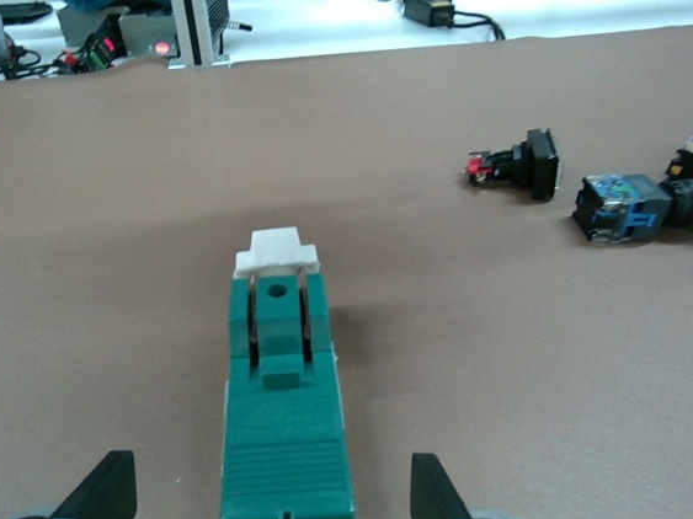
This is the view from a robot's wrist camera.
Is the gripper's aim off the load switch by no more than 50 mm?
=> Yep.
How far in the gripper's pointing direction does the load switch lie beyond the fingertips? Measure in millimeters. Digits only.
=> 13
